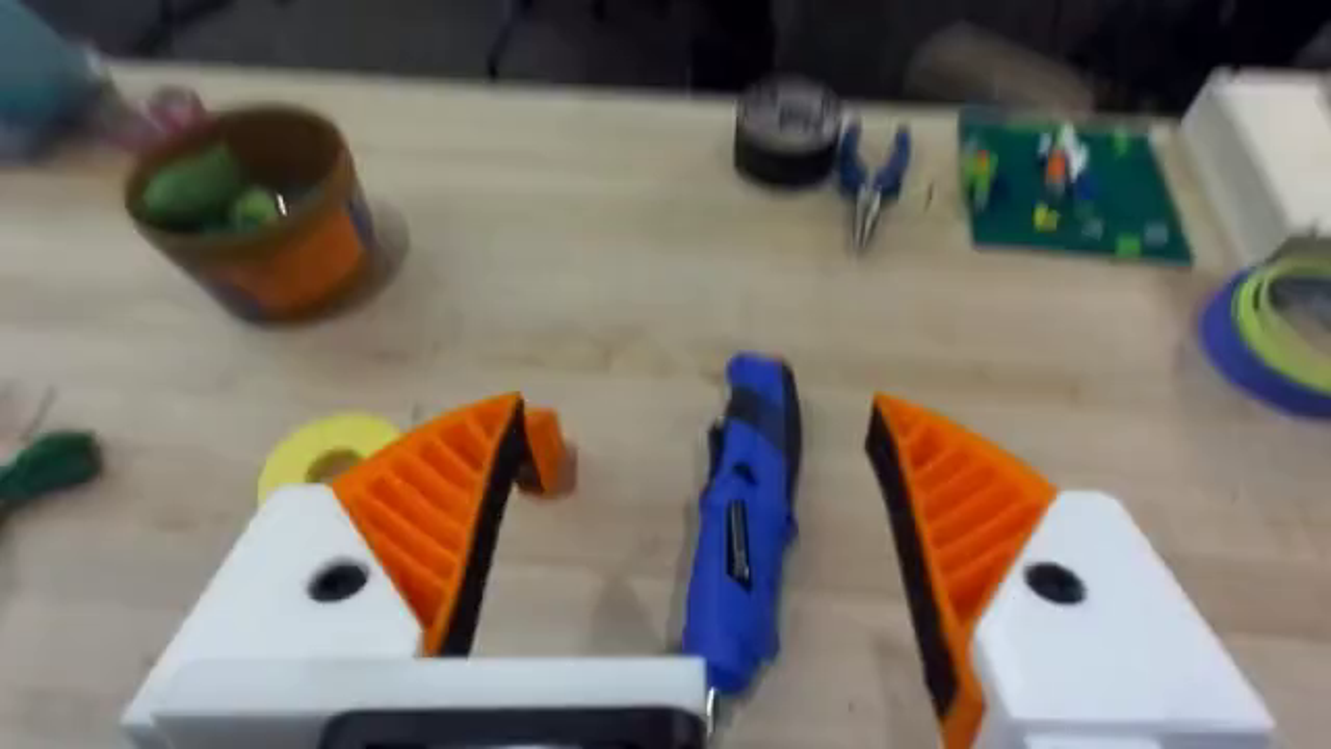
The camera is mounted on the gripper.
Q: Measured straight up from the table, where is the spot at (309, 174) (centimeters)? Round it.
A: 4 centimetres
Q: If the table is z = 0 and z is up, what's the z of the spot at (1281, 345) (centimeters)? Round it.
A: 3 centimetres
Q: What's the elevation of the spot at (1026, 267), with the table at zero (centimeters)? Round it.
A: 0 centimetres
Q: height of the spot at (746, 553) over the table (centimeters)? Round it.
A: 5 centimetres
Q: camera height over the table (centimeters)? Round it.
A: 43 centimetres
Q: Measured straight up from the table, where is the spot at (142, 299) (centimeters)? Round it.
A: 0 centimetres
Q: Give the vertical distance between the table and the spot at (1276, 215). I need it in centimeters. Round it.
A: 5 centimetres
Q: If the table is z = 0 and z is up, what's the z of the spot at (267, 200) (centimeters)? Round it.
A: 5 centimetres
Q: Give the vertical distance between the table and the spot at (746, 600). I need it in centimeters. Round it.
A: 4 centimetres
